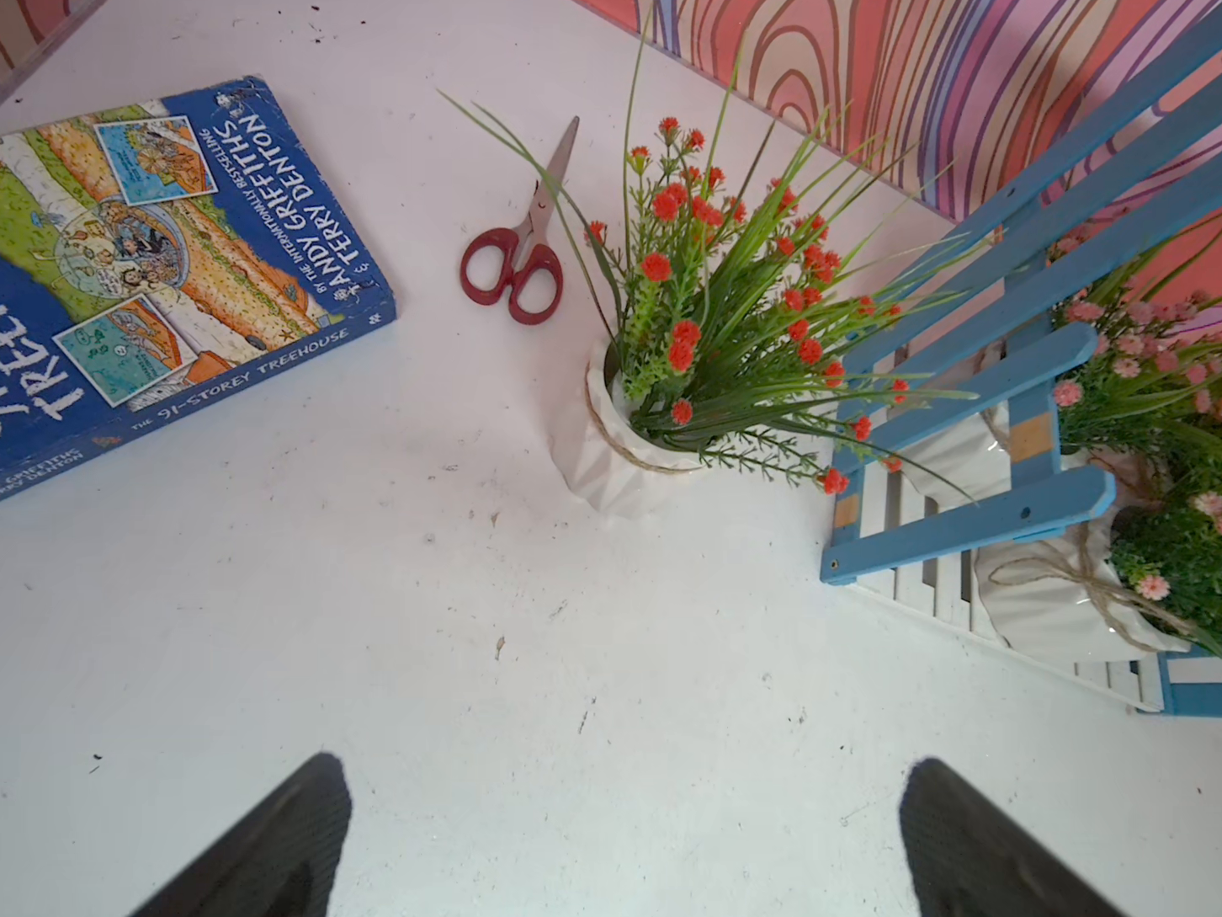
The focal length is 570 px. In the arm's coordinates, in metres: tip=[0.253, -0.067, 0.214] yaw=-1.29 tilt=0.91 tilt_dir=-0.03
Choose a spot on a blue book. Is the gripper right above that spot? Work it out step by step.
Blue book: pixel (61, 280)
Spot straight below the gripper: (461, 738)
Offset right in the picture ≈ -0.194 m
Offset up in the picture ≈ 0.178 m
Picture right, in the arm's axes = (cos(yaw), sin(yaw)) = (cos(-1.29), sin(-1.29)) = (0.277, -0.961)
Picture up, in the arm's axes = (-sin(yaw), cos(yaw)) = (0.961, 0.277)
Move = offset right · picture right + offset up · picture up = -0.194 · (0.277, -0.961) + 0.178 · (0.961, 0.277) = (0.117, 0.236) m
Target = tip + move = (0.253, -0.067) + (0.117, 0.236) = (0.370, 0.169) m
Distance to move = √(0.117² + 0.236²) = 0.263 m
Lined up (within 0.02 m)? 0.263 ≥ 0.02, so no
